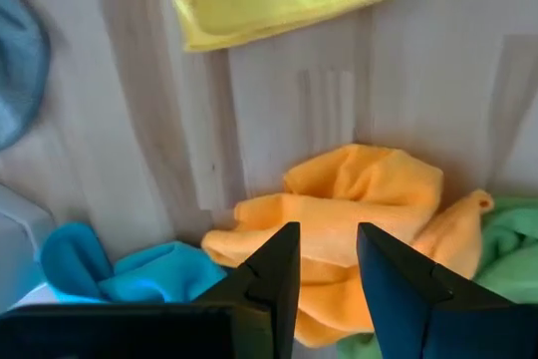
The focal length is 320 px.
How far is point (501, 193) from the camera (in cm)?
24.6
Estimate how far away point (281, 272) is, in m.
0.07
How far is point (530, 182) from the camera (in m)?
0.24
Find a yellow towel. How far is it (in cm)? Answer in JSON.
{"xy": [365, 183], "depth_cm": 21.6}
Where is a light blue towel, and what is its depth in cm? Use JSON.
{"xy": [167, 273], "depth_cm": 28.2}
